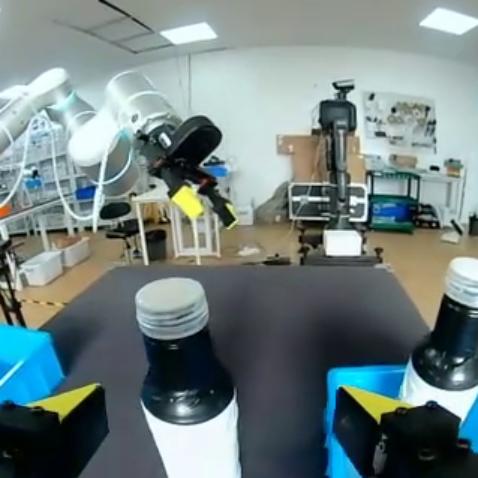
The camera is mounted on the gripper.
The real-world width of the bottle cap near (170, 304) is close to 1.5 inches.
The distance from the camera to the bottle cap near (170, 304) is 6.3 inches.
